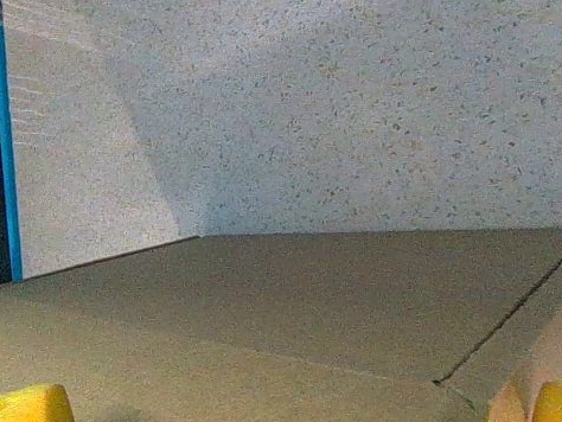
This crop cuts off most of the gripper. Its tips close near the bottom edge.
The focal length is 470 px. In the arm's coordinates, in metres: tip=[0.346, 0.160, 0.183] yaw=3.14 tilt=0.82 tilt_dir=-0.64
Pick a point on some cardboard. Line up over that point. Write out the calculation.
Cardboard: at (301, 372)
Spot straight below the gripper: (301, 407)
Offset right in the image: about -0.005 m
Offset up in the image: about 0.004 m
Image right, in the arm's axes = (cos(yaw), sin(yaw)) = (cos(3.14), sin(3.14)) = (-1.000, 0.002)
Image up, in the arm's axes = (-sin(yaw), cos(yaw)) = (-0.002, -1.000)
Move = offset right * image right + offset up * image up = -0.005 * (-1.000, 0.002) + 0.004 * (-0.002, -1.000) = (0.005, -0.004) m
Target = tip + move = (0.346, 0.160) + (0.005, -0.004) = (0.351, 0.156) m
Length of the move = sqrt(0.005^2 + (-0.004)^2) = 0.006 m
Lined up already (within 0.02 m)? 0.006 < 0.02, so yes
